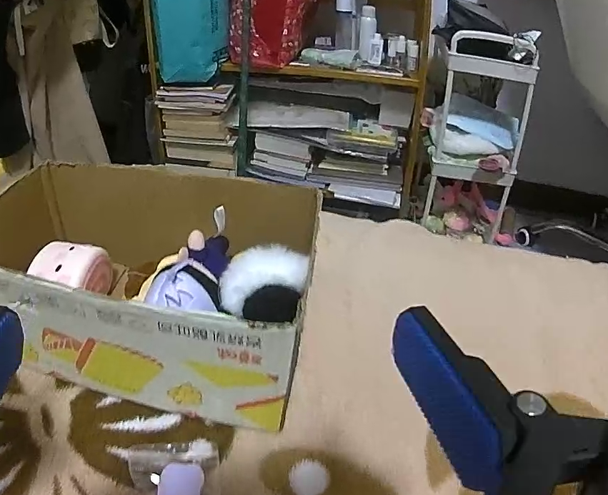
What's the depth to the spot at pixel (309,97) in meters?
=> 1.094
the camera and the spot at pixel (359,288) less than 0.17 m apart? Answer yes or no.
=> No
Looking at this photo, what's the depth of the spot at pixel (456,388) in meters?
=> 0.086
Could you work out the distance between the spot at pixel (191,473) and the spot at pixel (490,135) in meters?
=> 0.896
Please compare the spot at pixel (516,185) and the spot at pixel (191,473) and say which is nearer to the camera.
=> spot at pixel (191,473)
